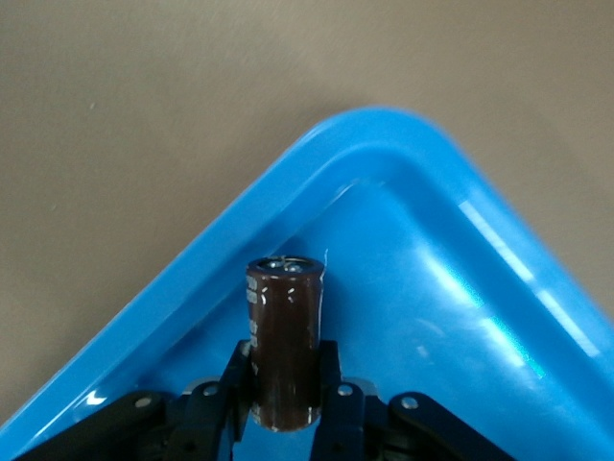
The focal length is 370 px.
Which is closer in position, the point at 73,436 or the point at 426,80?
the point at 73,436

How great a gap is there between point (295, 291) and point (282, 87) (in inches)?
3.44

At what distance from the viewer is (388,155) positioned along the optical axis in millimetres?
129

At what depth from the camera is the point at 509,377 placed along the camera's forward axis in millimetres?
165

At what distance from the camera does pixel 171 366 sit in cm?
17.3

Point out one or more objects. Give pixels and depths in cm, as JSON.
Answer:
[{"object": "capacitor", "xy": [285, 337], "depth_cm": 12.9}, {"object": "blue tray", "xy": [192, 287], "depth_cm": 13.6}]

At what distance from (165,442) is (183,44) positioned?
15.0 centimetres

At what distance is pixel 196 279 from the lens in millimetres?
135

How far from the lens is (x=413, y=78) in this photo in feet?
0.50

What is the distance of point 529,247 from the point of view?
0.13m

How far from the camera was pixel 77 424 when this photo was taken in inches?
3.93

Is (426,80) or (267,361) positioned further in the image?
(426,80)

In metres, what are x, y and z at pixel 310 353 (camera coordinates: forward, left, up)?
(0.134, 0.000, -0.043)

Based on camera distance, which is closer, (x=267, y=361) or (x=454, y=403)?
(x=267, y=361)

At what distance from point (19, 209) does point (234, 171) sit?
4.10 inches

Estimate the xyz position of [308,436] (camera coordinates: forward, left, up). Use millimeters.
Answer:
(176, 1, -96)

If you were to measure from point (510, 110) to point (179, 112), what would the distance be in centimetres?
14.0

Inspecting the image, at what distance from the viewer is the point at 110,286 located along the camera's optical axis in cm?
17.5
